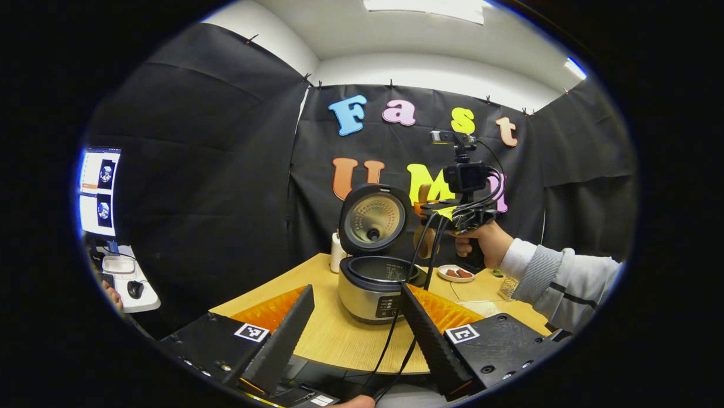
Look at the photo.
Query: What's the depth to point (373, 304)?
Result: 38.1 centimeters.
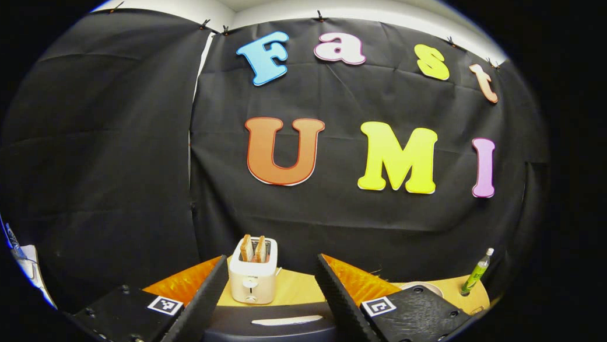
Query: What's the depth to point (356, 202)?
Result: 71.2 centimeters.
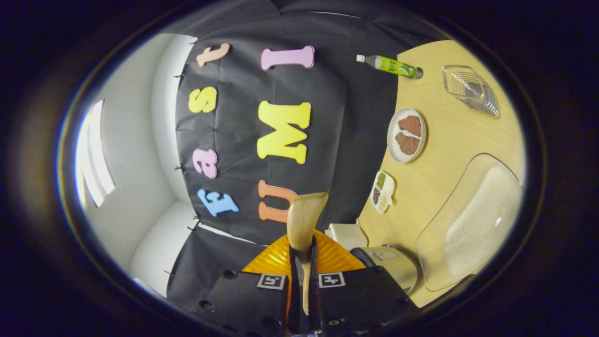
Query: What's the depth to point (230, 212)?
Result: 101.4 centimeters.
